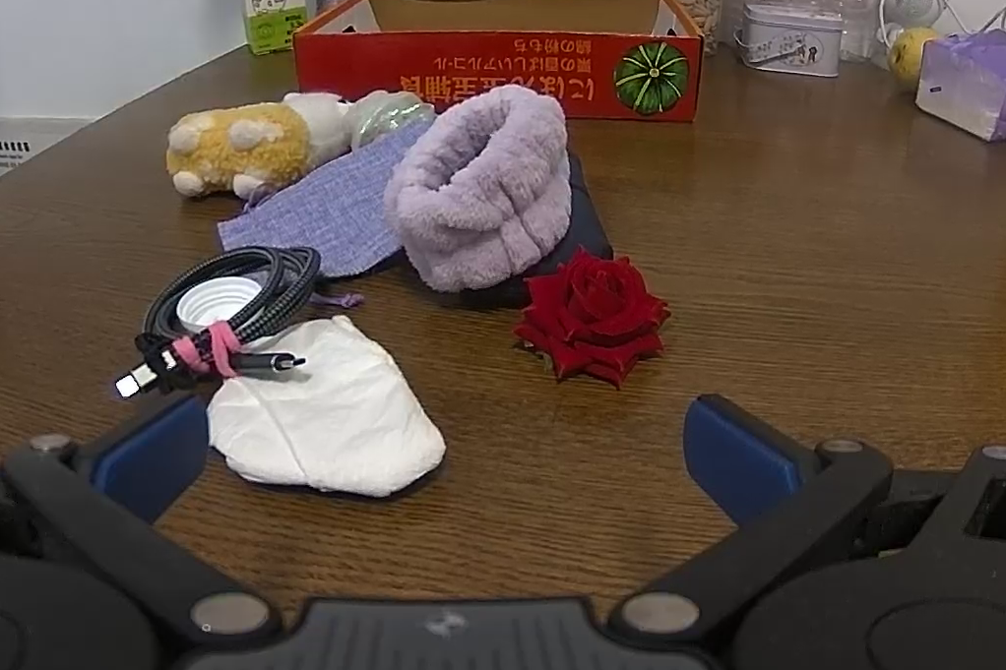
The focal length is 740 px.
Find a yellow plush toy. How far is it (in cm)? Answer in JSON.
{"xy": [252, 150], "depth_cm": 42.6}
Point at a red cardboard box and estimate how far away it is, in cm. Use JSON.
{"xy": [624, 56], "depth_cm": 53.8}
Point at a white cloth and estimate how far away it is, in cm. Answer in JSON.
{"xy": [345, 425], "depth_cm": 25.0}
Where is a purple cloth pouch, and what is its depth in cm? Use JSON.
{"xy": [985, 83], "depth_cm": 50.6}
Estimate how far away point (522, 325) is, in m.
0.326
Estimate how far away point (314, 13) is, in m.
0.877
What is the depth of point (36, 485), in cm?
7.2
